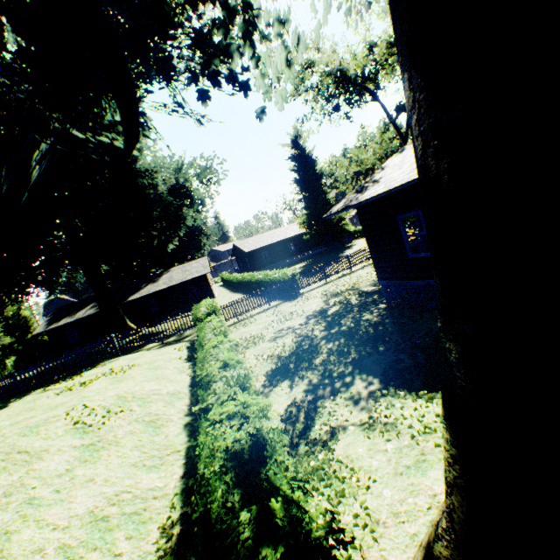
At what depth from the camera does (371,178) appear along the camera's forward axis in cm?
1222

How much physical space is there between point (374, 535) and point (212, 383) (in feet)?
12.2

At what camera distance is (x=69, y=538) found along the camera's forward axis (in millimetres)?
4617

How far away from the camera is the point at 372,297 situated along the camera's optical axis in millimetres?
13852

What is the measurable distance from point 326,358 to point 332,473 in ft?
16.3

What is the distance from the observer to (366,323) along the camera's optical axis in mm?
10938

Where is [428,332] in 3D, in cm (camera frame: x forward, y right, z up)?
(851, 451, -161)

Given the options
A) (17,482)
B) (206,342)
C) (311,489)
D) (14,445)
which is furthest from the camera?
(206,342)

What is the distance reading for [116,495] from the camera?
5.49 m

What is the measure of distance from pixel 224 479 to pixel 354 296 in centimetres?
1287

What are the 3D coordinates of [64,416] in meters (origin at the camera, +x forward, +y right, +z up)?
(7.60, -5.85, -3.72)

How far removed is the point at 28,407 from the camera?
9.34 metres

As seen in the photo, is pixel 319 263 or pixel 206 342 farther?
pixel 319 263

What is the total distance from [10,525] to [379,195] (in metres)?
11.1

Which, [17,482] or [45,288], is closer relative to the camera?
[17,482]

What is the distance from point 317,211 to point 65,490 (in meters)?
42.9

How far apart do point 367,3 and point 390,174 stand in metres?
4.70

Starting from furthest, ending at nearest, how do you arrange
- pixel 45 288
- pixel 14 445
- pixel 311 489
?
pixel 45 288, pixel 14 445, pixel 311 489

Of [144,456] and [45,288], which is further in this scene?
[45,288]

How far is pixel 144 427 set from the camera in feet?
24.9

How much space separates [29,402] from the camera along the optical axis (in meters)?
9.98

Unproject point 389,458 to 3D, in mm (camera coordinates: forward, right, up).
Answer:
(4199, 1647, -2684)

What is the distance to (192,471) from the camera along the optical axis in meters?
6.08
